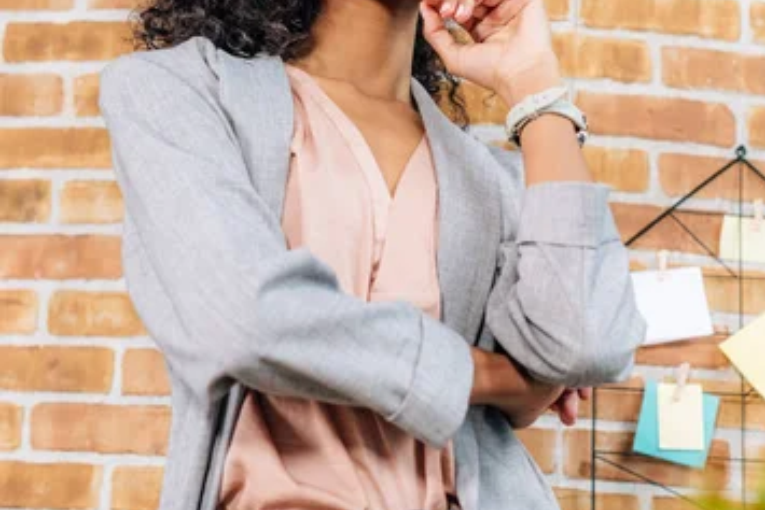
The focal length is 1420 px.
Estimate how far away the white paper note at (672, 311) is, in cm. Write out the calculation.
Endpoints: (666, 268), (679, 341)
Real size ≈ 10.9 cm
Size in the image = √((679 − 666)² + (341 − 268)²) = 74 px
Depth = focal length × real size / size in the image = 1420 × 10.9 / 74 = 209.2 cm
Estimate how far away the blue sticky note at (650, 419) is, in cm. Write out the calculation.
Endpoints: (638, 417), (714, 434)
Real size ≈ 11.1 cm
Size in the image = √((714 − 638)² + (434 − 417)²) = 78 px
Depth = focal length × real size / size in the image = 1420 × 11.1 / 78 = 202.1 cm
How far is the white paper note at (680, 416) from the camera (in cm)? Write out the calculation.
Endpoints: (678, 382), (679, 451)
Real size ≈ 9.9 cm
Size in the image = √((679 − 678)² + (451 − 382)²) = 69 px
Depth = focal length × real size / size in the image = 1420 × 9.9 / 69 = 203.7 cm
